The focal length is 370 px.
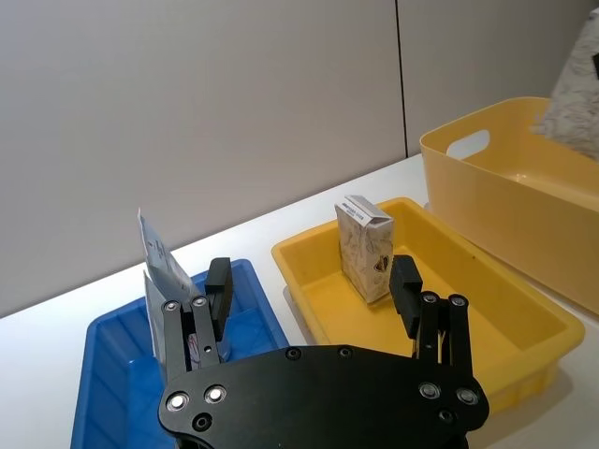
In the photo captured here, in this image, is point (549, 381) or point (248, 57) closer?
point (549, 381)

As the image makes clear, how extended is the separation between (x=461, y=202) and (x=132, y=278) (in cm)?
46.2

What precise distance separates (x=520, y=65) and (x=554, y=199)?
56.4 centimetres

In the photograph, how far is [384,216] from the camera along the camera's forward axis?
337 millimetres

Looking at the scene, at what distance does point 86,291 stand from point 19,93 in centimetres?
27.7

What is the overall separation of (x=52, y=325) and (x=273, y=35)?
0.50 meters

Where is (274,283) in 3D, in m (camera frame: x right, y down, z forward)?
(-0.031, 0.077, 0.484)

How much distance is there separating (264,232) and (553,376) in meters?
0.41

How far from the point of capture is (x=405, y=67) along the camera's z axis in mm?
626

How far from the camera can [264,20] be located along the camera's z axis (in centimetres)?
49.5

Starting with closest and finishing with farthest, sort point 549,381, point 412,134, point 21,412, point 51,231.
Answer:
point 549,381
point 21,412
point 51,231
point 412,134

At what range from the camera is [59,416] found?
37.5cm

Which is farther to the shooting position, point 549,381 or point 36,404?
point 36,404

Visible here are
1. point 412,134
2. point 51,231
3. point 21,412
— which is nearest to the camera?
point 21,412

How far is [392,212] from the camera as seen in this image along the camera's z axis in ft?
1.40

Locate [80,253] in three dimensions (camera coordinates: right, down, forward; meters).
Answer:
(-0.309, 0.039, 0.520)

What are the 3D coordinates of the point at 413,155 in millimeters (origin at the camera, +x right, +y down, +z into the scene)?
(229, -139, 733)

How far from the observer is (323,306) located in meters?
0.41

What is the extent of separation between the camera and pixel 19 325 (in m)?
0.50

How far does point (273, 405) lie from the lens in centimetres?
10.8

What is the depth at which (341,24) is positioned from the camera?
545 mm

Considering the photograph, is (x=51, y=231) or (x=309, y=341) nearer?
(x=309, y=341)

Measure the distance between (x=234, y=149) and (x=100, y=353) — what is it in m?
0.33
